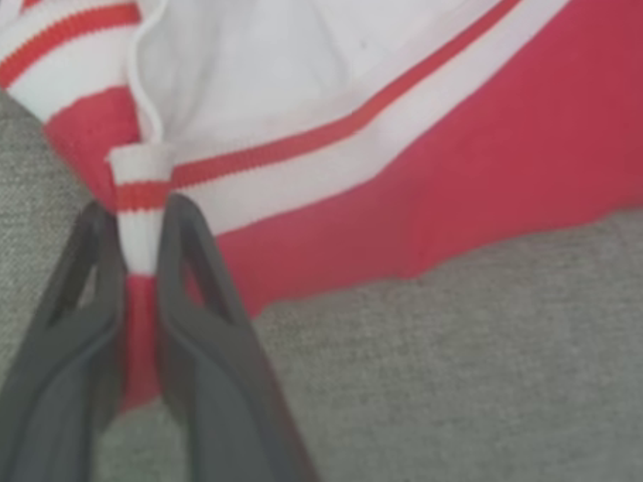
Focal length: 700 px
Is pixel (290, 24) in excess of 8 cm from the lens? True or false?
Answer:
true
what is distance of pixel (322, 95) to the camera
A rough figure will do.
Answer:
approximately 13 cm
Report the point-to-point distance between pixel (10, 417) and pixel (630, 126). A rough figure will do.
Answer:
approximately 15 cm
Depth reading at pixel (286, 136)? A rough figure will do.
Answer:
approximately 13 cm
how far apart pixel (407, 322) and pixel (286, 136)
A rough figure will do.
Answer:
approximately 5 cm
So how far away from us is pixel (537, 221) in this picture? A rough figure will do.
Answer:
approximately 16 cm
